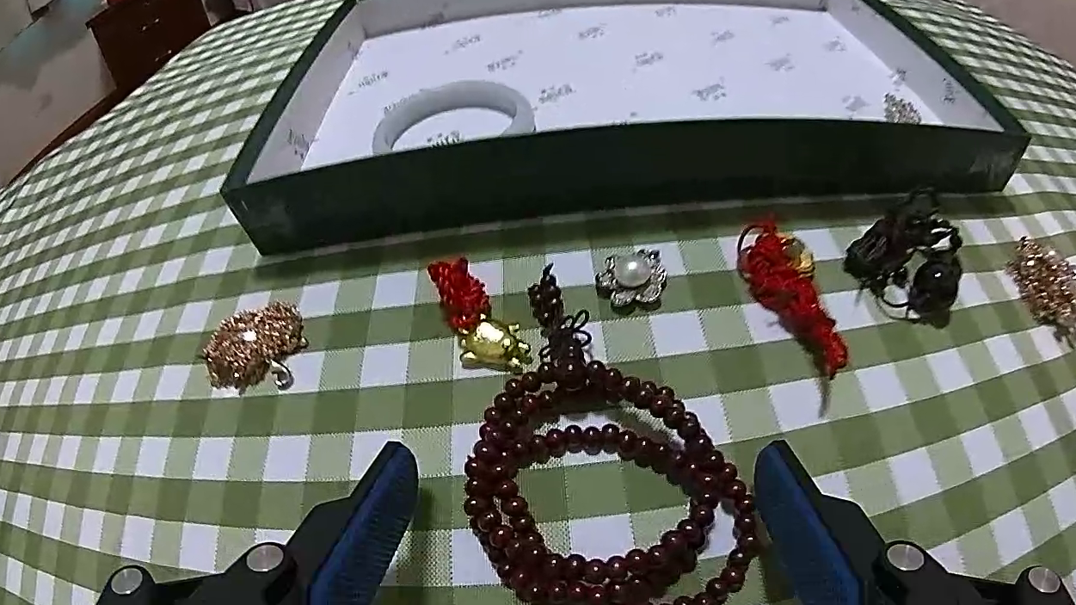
Is the x-value of the gold brooch @ (x=250, y=346) larger than that of the silver brooch @ (x=632, y=276) in the image?
No

Seen from the camera, which direction should I sweep my arm to get from the silver brooch @ (x=632, y=276) over to the gold brooch @ (x=250, y=346): left or right?
Left

